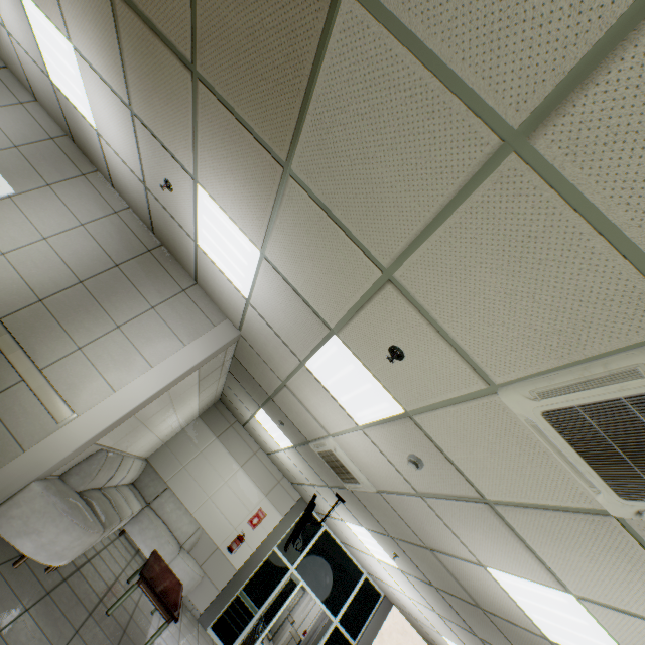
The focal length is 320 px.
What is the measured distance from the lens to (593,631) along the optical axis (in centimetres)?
282

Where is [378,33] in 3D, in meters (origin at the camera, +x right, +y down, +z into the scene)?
(0.24, -1.24, 1.39)

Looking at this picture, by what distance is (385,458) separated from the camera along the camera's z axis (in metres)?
3.74

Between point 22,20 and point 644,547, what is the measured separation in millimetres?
7643

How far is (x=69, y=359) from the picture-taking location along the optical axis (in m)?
3.93

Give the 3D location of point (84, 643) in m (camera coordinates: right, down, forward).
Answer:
(-2.48, 3.34, 3.35)

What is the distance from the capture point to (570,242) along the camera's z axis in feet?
4.38

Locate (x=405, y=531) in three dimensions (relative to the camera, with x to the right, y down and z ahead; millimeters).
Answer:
(1204, 3029, 4672)

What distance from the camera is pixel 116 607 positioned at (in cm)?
416

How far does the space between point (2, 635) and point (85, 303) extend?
326 centimetres

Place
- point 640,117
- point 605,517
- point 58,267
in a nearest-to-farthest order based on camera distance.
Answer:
point 640,117 → point 605,517 → point 58,267

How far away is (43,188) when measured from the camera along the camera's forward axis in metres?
4.68

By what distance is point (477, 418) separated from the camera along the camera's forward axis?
91.1 inches

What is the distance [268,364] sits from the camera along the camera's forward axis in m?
4.67

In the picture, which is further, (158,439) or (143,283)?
(158,439)

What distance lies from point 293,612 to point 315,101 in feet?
57.6

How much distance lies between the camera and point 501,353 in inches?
73.5

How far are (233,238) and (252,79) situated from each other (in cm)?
152

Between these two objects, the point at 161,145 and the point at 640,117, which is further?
the point at 161,145

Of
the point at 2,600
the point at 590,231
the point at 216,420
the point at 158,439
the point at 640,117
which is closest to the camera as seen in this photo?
the point at 640,117

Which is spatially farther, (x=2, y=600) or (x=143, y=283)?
(x=143, y=283)

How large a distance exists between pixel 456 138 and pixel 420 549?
5299 millimetres

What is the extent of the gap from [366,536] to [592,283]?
670 cm
